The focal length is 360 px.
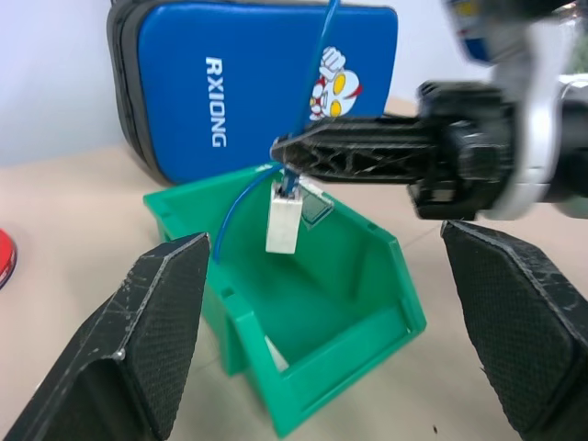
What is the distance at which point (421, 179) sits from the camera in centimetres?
16.5

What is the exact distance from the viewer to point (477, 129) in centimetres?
14.9

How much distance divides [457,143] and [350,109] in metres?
0.386

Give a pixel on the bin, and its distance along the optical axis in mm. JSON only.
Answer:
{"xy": [368, 304], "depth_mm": 250}

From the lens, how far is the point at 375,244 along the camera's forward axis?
22.9 centimetres

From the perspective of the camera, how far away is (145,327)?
62 mm

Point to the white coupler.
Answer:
[283, 223]

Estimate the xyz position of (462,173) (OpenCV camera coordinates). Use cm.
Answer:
(6.9, -2.0, 14.9)

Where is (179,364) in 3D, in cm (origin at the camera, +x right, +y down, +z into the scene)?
(-2.4, 3.0, 7.5)

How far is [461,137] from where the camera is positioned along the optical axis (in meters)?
0.146

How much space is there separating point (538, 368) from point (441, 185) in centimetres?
11.2

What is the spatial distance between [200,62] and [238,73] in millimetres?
43

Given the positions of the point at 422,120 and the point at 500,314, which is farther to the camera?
the point at 422,120

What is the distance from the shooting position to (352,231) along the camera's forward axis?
244 mm

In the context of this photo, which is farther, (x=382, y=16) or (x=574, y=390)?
(x=382, y=16)

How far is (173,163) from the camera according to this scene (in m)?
0.401

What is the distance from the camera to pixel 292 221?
22.9 centimetres

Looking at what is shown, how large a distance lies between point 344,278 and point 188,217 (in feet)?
0.415

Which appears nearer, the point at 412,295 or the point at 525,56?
the point at 525,56
